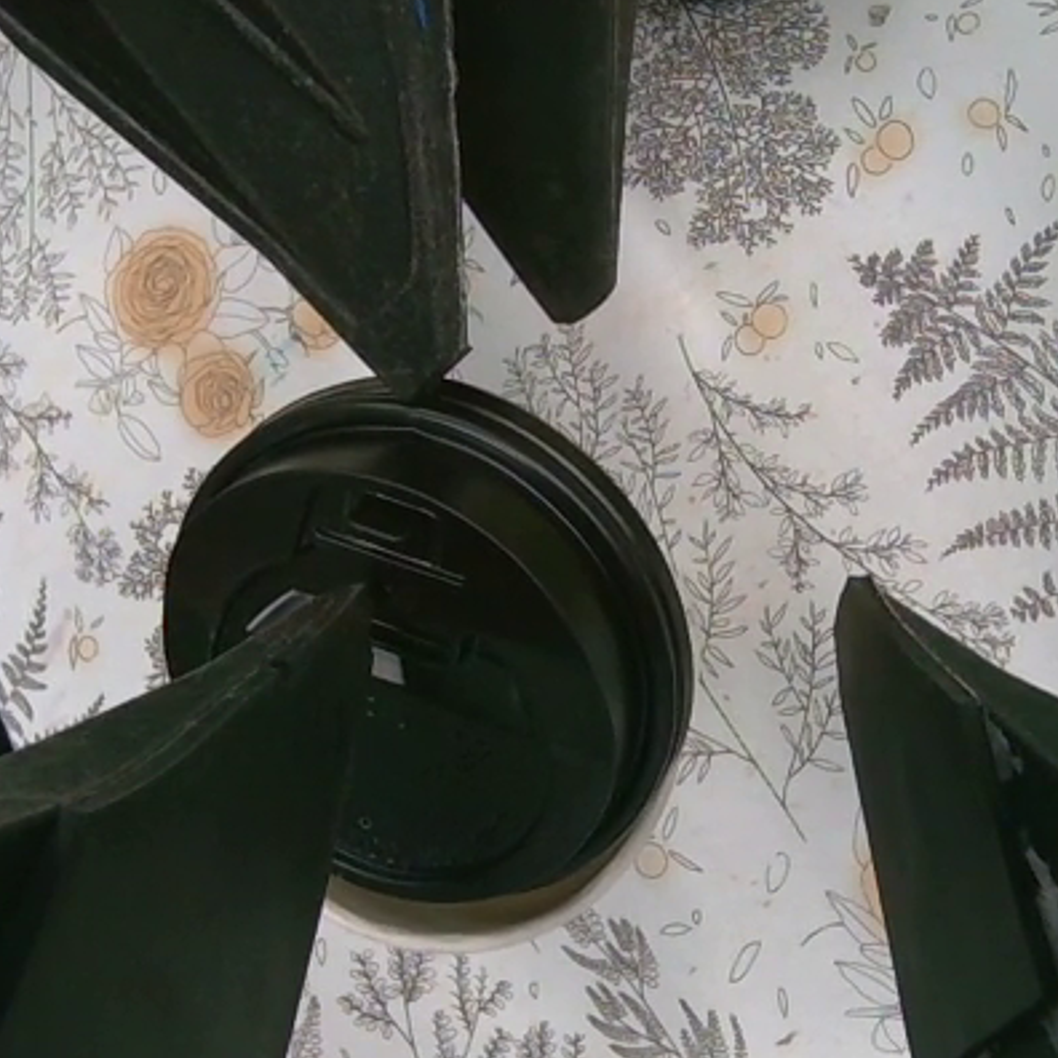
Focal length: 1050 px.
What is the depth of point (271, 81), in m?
0.14
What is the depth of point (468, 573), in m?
0.15
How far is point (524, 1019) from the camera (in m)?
0.29
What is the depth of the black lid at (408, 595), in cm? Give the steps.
True span ≈ 8.3 cm
Edge pixels: (268, 425), (613, 843)
Apparent span = √((613 − 268)² + (843 − 425)²) = 542 px
Distance from the camera = focal length × true span ÷ apparent span = 1050 × 8.3 ÷ 542 = 16.1 cm
